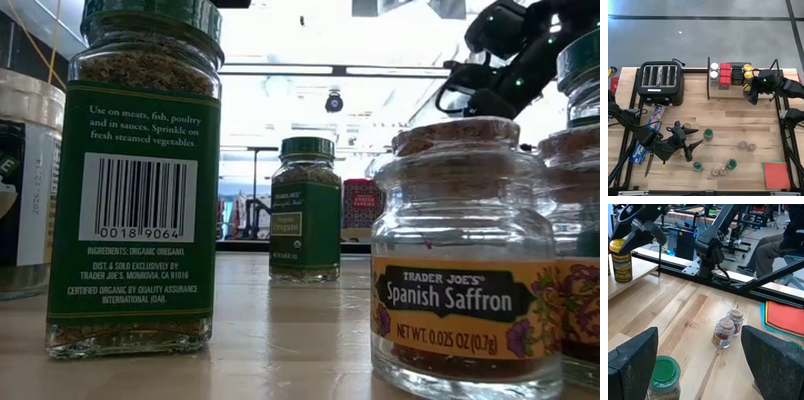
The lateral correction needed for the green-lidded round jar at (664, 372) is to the left.
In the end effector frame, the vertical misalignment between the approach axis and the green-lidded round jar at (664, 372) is 0.094 m down.
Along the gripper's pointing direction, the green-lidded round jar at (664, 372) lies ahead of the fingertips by 0.072 m.
